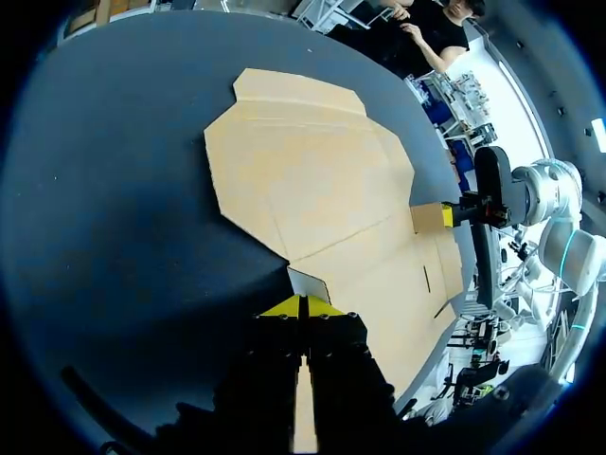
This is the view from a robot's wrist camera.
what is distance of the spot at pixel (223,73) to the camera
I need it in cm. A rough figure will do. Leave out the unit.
14
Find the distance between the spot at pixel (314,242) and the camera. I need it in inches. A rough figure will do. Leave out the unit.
6
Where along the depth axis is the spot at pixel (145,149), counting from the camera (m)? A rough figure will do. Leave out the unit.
0.10
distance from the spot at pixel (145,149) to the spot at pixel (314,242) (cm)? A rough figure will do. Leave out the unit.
14
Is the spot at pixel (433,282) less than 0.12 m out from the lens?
no
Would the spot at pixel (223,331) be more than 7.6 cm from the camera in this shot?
yes
